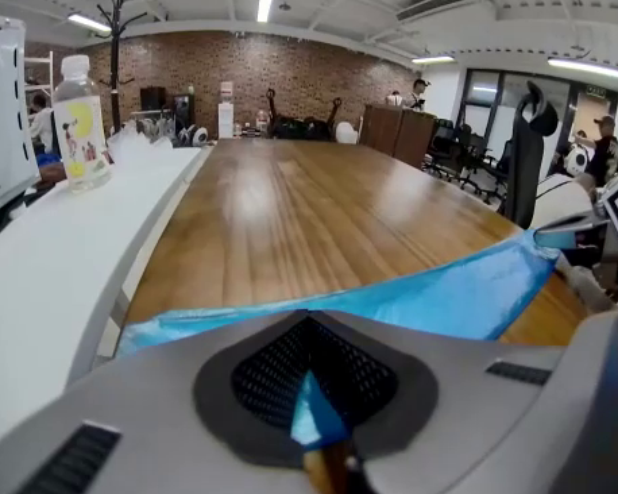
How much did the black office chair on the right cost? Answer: The photo doesn't show what the chair cost, so I can't tell.
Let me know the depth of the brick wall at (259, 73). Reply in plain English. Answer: Somewhere near 3.23 meters.
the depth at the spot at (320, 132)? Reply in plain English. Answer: I'd say 3.47 meters.
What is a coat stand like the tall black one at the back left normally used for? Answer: Hanging coats and hats
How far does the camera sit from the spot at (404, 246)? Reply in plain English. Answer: Close to 0.23 meters.
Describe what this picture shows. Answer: A wide-angle view from a robot's gripper over a wooden tabletop with blue plastic film along its near edge, in a workspace with office chairs, a few people and a brick wall at the back.
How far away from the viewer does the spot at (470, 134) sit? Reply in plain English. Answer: 2.92 meters or so.
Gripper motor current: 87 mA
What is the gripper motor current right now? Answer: 87 mA
